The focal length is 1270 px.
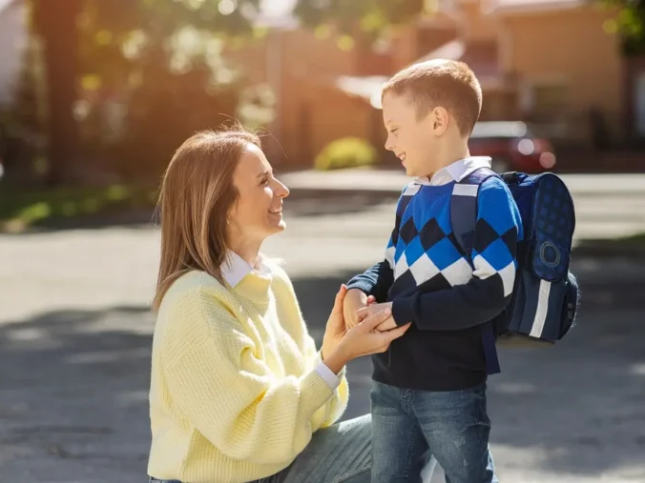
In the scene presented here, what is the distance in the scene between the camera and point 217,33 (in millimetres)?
32884

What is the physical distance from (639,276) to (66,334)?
6175 millimetres

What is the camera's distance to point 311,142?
55.9m

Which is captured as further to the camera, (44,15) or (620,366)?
(44,15)

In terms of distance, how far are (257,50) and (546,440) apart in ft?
179

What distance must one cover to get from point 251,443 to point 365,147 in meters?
45.4

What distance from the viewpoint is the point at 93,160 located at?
37.3 m

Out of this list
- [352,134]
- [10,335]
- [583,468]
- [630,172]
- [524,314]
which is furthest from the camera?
[352,134]

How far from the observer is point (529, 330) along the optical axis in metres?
3.30

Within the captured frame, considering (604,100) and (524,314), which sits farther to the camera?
(604,100)

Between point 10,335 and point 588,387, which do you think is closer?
point 588,387

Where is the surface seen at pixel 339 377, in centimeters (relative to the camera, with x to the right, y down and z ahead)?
(4, 36, 340)

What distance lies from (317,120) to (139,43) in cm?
1627

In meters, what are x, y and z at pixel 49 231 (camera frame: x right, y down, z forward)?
(-4.66, -0.16, 21.72)

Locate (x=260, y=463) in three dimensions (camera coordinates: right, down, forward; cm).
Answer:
(-16, 59, 335)

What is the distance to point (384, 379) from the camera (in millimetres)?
3414

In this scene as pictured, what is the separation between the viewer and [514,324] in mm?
3300

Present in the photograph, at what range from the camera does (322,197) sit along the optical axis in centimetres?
2988

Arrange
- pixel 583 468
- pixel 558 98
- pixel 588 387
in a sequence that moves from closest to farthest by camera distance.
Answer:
pixel 583 468, pixel 588 387, pixel 558 98

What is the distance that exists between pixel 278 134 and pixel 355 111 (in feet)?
11.5

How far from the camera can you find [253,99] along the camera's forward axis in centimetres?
4213

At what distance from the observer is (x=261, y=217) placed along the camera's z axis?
351 cm

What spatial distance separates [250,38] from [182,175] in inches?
1214
